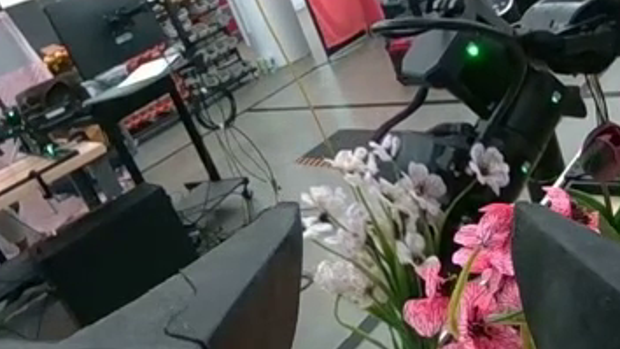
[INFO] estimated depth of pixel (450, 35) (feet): 1.3
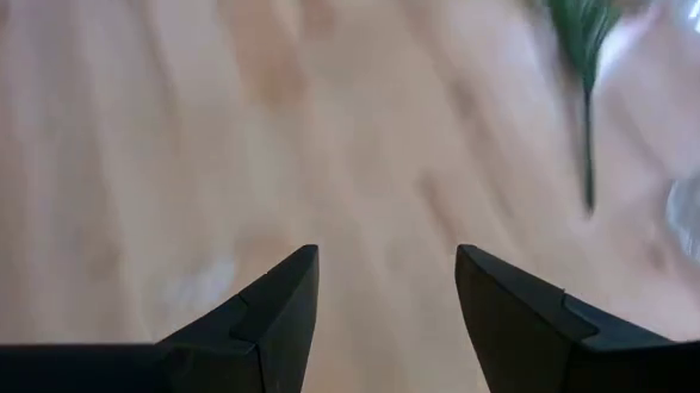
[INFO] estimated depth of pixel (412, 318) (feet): 0.7
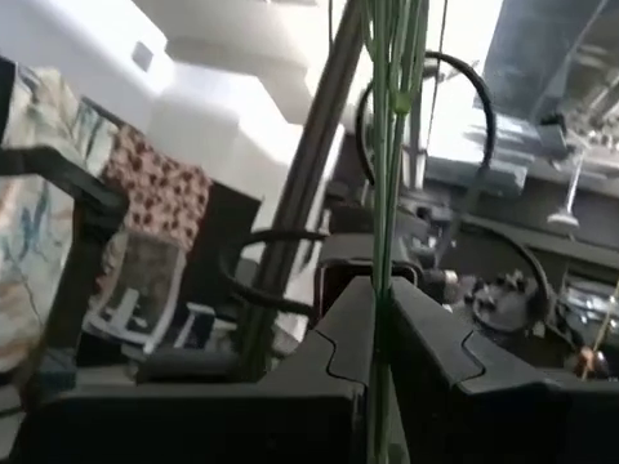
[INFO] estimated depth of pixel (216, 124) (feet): 12.1
